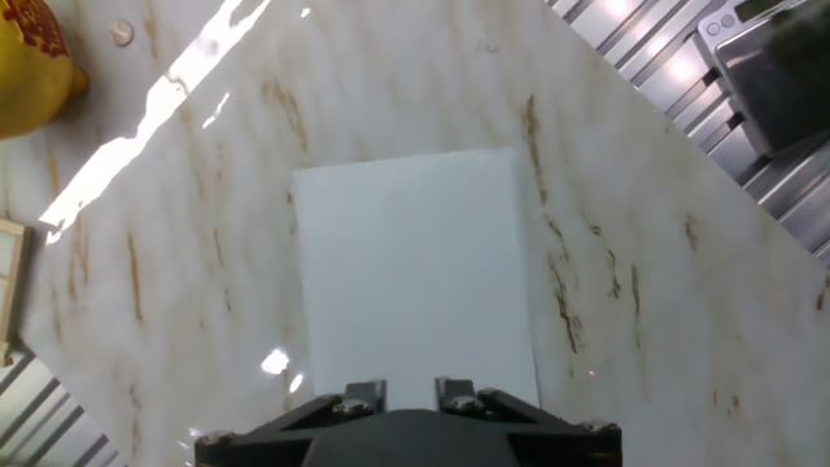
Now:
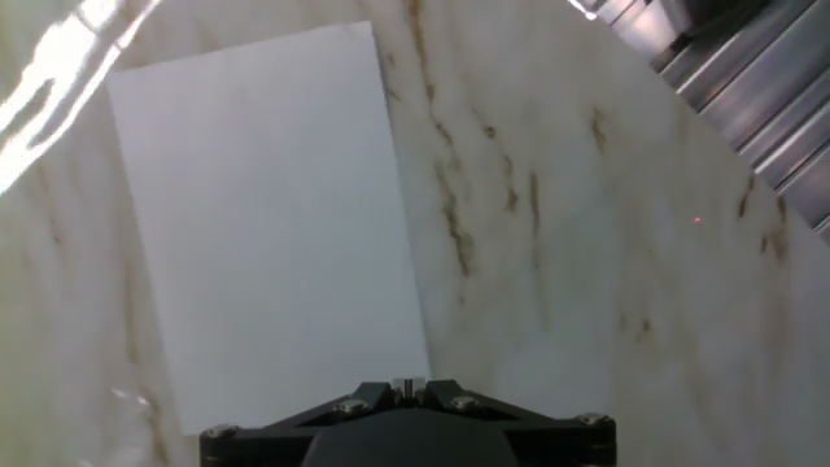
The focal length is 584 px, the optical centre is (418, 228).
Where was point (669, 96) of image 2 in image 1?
[752, 206]
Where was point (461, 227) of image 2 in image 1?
[569, 310]
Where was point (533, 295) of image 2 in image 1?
[633, 371]
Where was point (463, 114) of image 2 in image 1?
[573, 215]
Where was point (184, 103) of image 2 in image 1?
[342, 200]
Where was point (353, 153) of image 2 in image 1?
[478, 244]
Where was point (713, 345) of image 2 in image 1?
[794, 422]
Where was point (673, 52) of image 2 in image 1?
[755, 169]
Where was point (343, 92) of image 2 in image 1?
[472, 195]
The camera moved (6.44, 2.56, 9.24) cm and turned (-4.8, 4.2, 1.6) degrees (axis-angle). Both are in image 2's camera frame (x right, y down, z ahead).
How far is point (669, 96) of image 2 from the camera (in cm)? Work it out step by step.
In image 1: (752, 206)
Lens distortion: small
Without the rotation = (752, 206) rotated by (4.8, -4.2, -1.6) degrees = (698, 150)
Shift in y = 150 − 96 = 54 px
Pixels from centre = 150 − 228 = -78 px
Depth = (focal length × move down − pixels from centre × move ahead) / shift = (584 × 2.56 − (-78) × 9.24) / 54 = (1495.04 − (-720.72)) / 54 = 2215.76 / 54 = 41.0 cm
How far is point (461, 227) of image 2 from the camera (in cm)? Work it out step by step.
In image 1: (569, 310)
Lens distortion: small
Without the rotation = (569, 310) rotated by (4.8, -4.2, -1.6) degrees = (525, 256)
Shift in x = 525 − 461 = 64 px
Pixels from centre = 525 − 418 = 107 px
Depth = (focal length × move right − pixels from centre × move ahead) / shift = (584 × 6.44 − 107 × 9.24) / 64 = (3760.96 − 988.68) / 64 = 2772.28 / 64 = 43.3 cm
